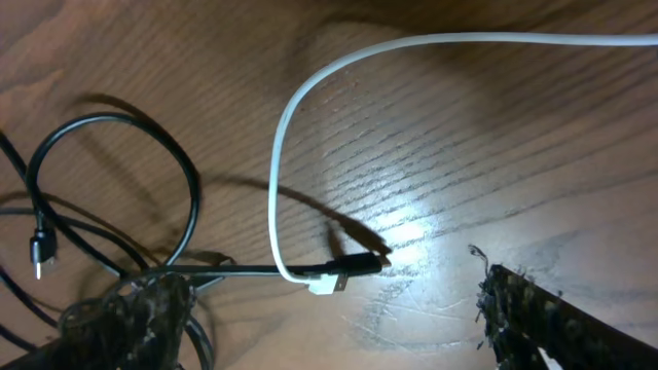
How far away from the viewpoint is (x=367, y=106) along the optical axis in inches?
5.62

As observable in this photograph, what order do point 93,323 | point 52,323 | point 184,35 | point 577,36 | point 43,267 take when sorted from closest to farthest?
point 93,323, point 577,36, point 184,35, point 43,267, point 52,323

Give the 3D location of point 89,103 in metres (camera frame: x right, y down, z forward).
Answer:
(-0.127, -0.043, 0.178)

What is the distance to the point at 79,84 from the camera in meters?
0.175

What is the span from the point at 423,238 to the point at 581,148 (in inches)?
2.90

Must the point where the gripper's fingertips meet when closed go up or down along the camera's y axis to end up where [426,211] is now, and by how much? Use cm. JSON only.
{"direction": "up", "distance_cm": 2.2}

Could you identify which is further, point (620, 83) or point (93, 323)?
point (620, 83)

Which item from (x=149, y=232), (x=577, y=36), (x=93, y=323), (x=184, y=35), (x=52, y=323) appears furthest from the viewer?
(x=52, y=323)

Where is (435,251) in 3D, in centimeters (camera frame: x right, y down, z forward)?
(5.3, 3.3, 16.2)

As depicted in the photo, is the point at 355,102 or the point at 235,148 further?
the point at 235,148

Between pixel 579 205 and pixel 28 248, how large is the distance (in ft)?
1.121

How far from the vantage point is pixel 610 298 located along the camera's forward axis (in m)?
0.149

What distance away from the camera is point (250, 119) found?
159 millimetres

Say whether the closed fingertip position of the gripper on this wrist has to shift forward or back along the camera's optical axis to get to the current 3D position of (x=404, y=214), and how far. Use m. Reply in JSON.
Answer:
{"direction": "forward", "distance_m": 0.063}

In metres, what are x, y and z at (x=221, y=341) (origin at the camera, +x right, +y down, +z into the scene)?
(-0.072, 0.110, 0.230)

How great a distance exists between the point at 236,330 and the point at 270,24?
187 millimetres

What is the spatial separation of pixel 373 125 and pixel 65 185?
196 millimetres

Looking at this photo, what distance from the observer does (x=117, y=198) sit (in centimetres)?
20.1

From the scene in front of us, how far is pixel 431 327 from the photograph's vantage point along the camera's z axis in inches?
7.09

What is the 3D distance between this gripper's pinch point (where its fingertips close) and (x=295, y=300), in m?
0.110

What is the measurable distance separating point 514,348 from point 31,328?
37.3 centimetres

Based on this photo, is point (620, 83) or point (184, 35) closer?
point (620, 83)

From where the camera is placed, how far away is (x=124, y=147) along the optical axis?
0.184 meters

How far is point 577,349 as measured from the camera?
63 mm

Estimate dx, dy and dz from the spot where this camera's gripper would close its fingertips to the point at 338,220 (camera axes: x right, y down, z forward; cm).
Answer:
(0.7, -1.6, 7.3)

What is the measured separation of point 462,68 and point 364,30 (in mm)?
41

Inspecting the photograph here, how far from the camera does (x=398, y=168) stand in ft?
0.492
